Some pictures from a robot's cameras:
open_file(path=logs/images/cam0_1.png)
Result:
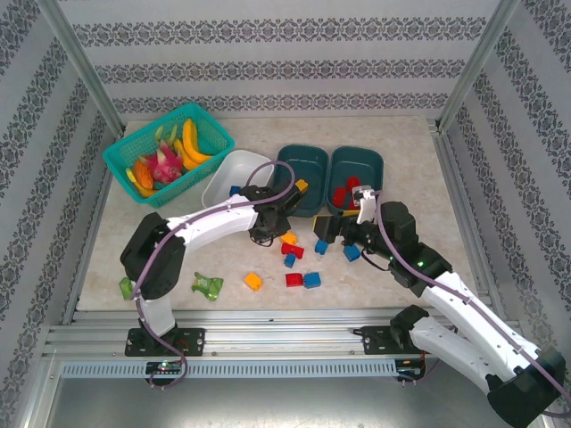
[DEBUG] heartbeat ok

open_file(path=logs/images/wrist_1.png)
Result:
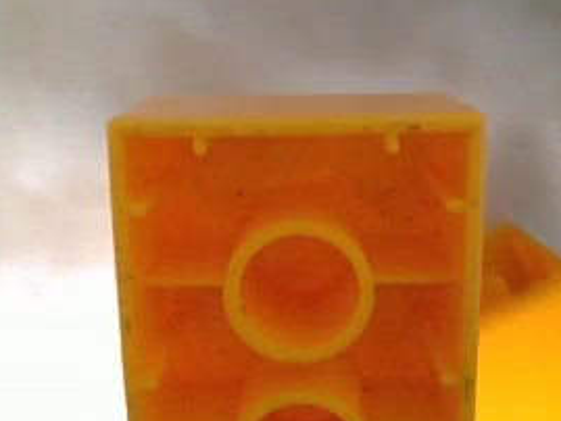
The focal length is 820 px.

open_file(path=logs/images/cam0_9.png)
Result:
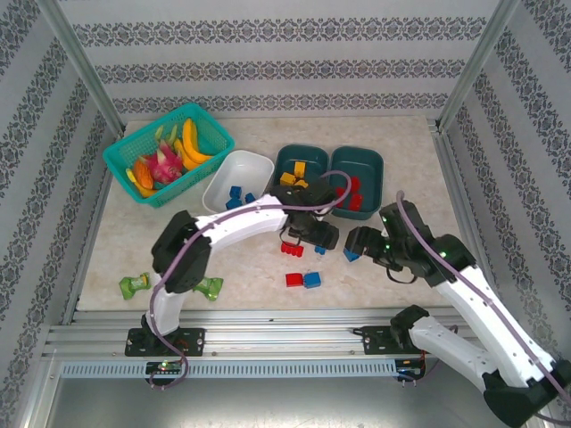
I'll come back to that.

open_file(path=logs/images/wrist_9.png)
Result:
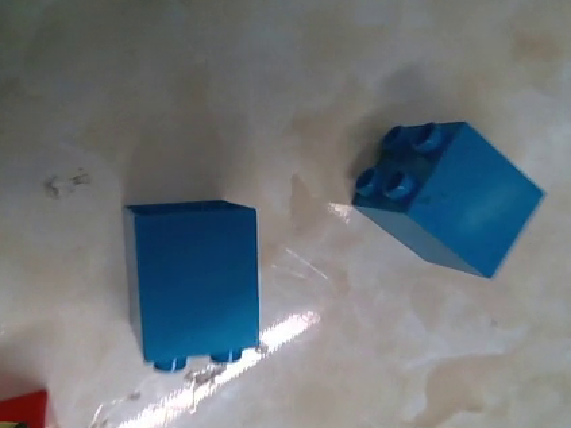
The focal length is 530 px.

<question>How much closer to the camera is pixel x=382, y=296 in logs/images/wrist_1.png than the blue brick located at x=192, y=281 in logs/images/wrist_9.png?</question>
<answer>5.8 centimetres</answer>
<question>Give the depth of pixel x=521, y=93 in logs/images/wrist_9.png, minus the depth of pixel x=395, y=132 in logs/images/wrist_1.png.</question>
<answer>13.6 centimetres</answer>
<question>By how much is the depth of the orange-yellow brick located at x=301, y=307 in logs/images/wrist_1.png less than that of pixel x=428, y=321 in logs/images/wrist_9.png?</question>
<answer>12.7 centimetres</answer>
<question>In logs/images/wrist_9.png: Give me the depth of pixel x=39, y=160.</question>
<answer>14.5 centimetres</answer>
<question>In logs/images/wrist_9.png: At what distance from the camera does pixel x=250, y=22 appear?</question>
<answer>16.5 centimetres</answer>
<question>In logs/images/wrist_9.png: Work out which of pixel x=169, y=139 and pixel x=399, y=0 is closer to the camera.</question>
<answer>pixel x=169, y=139</answer>
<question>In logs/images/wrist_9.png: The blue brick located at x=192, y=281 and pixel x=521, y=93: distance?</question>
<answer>14.3 centimetres</answer>
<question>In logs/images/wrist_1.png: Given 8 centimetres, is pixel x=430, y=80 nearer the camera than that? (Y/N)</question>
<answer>N</answer>
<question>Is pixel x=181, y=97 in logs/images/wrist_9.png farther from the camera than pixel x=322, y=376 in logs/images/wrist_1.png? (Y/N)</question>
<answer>Y</answer>
